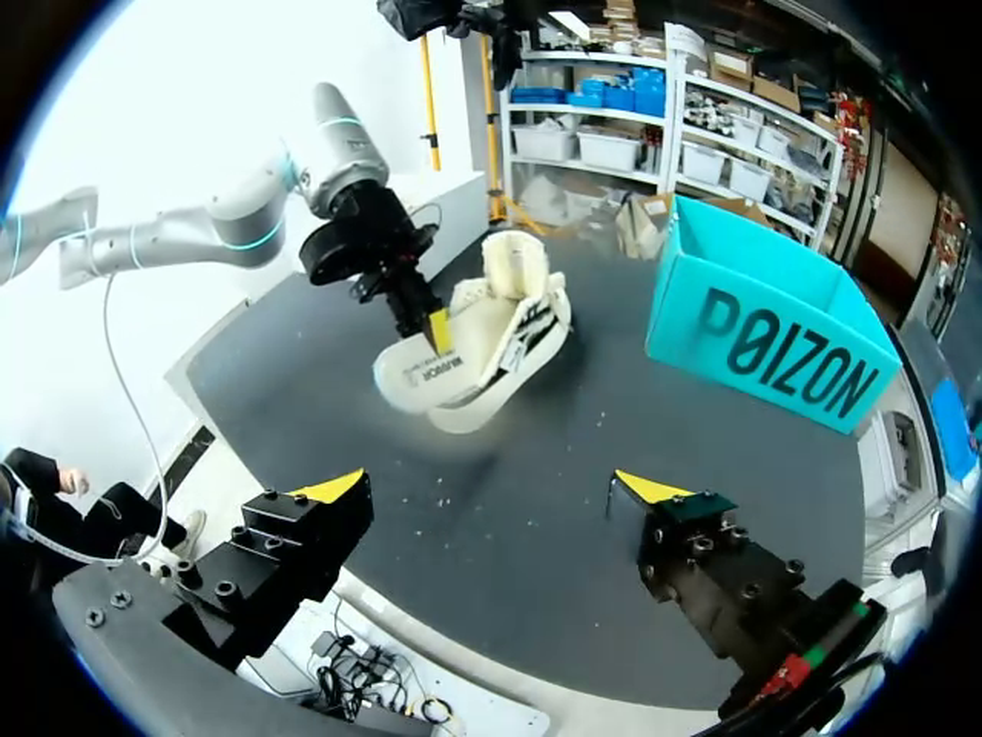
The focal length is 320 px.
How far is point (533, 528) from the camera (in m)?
0.261
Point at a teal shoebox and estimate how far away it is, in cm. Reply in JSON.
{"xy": [755, 313], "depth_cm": 27.1}
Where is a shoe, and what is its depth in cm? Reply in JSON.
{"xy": [527, 307], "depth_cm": 32.1}
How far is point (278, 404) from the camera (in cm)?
37.6
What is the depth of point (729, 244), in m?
0.446
